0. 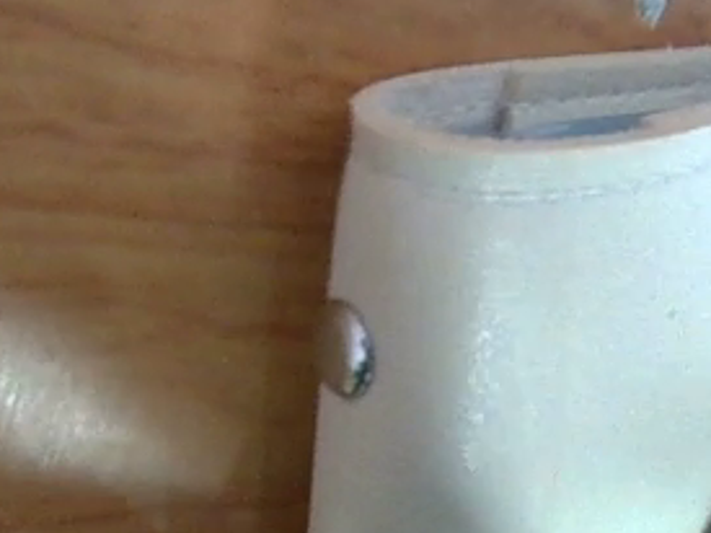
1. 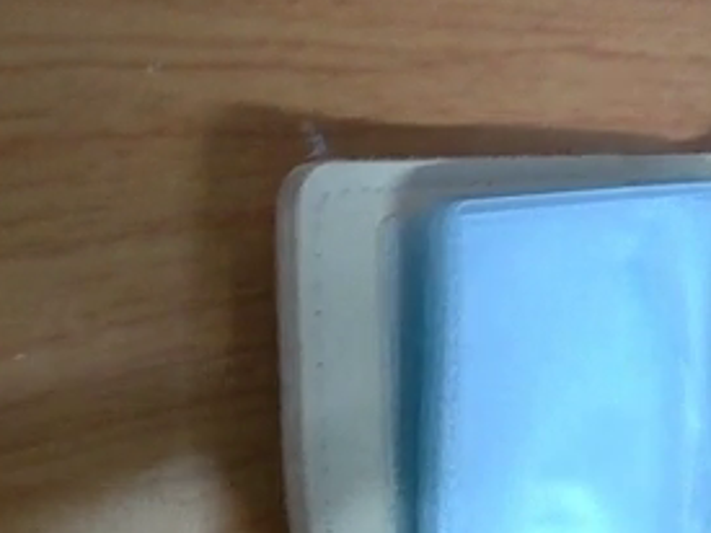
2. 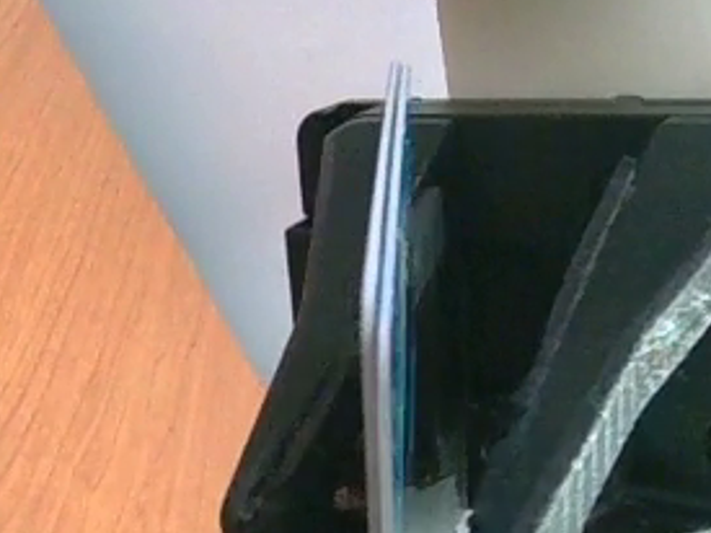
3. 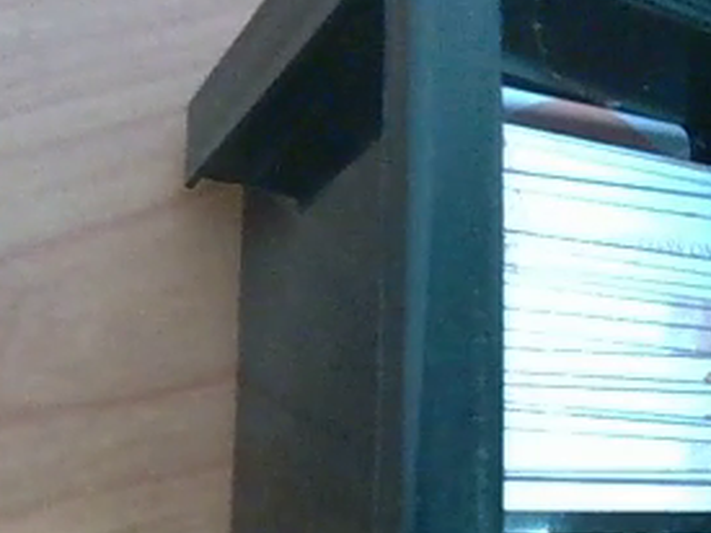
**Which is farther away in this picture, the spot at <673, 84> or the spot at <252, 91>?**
the spot at <673, 84>

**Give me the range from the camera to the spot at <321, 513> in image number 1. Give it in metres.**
~0.110 m

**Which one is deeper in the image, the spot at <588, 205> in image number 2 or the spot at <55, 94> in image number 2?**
the spot at <55, 94> in image number 2

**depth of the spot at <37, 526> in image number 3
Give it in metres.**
~0.138 m

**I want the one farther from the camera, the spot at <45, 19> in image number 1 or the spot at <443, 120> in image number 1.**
the spot at <443, 120> in image number 1

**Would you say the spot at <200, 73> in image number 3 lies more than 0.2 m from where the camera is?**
no

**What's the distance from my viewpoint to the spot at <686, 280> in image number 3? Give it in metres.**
~0.163 m

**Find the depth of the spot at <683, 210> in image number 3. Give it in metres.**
~0.167 m

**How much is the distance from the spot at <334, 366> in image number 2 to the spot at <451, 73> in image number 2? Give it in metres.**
~0.079 m

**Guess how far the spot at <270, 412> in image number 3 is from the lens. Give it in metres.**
~0.137 m

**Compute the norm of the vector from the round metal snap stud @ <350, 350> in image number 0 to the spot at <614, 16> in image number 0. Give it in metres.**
~0.032 m

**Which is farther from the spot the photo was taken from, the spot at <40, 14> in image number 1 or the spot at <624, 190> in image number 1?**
the spot at <624, 190> in image number 1

